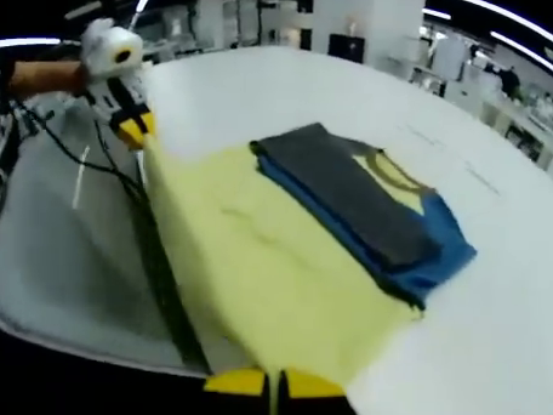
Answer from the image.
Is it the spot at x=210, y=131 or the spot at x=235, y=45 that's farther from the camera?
The spot at x=235, y=45 lies farther out.

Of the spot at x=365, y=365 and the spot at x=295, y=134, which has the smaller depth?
That would be the spot at x=365, y=365.

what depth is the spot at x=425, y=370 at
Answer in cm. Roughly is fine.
The camera is 15 cm from the spot at x=425, y=370.

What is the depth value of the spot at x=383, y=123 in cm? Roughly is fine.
Its depth is about 53 cm.

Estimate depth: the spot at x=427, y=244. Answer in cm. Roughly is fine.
I'd say 25 cm.

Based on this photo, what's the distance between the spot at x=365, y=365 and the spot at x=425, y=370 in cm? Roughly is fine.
The distance is about 6 cm.

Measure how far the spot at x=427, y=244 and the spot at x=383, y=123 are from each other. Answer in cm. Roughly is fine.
About 38 cm, straight-line.

